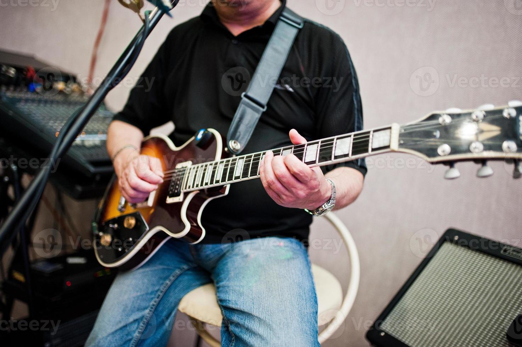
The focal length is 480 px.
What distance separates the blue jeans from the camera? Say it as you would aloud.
Ninety-three centimetres.

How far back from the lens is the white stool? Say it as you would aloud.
One hundred ten centimetres.

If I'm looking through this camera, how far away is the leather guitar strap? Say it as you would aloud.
One hundred eight centimetres.

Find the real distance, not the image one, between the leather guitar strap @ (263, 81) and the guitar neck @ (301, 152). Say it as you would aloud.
Thirty centimetres.

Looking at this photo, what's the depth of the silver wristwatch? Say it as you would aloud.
Eighty-seven centimetres.

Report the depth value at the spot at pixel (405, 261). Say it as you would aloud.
One hundred forty-six centimetres.

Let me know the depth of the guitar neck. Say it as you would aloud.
Eighty-five centimetres.

